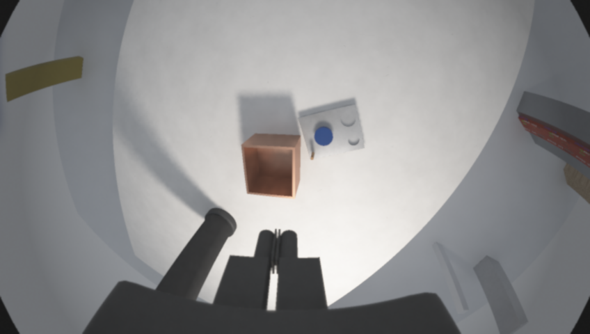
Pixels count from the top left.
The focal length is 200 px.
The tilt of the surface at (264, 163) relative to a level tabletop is 0 deg.
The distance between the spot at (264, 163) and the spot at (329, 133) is 14.6 centimeters.
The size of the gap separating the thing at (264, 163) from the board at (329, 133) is 0.6 centimeters.
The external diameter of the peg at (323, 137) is 3.3 centimeters.
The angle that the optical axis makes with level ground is 63 deg.
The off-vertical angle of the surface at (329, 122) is 90 deg.
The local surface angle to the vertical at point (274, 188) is 0 deg.
